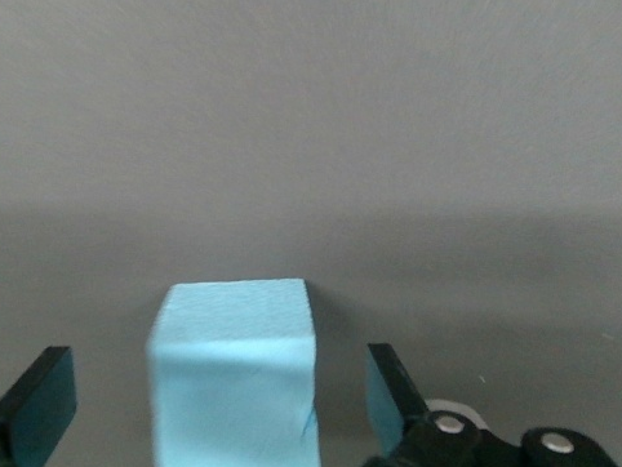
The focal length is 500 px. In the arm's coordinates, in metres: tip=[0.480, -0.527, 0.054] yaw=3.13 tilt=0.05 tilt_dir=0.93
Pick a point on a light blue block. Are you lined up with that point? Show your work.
Light blue block: pixel (232, 385)
Spot straight below the gripper: (223, 368)
Gap right in the picture ≈ 0.003 m
Gap up in the picture ≈ -0.007 m
Picture right, in the arm's axes = (cos(yaw), sin(yaw)) = (cos(3.13), sin(3.13)) = (-1.000, 0.012)
Picture up, in the arm's axes = (-sin(yaw), cos(yaw)) = (-0.012, -1.000)
Move = gap right * picture right + gap up * picture up = 0.003 * (-1.000, 0.012) + (-0.007) * (-0.012, -1.000) = (-0.003, 0.007) m
New position = tip + move = (0.480, -0.527) + (-0.003, 0.007) = (0.477, -0.520) m
Distance to move = sqrt((-0.003)^2 + 0.007^2) = 0.008 m
Lined up (within 0.02 m)? 0.008 < 0.02, so yes
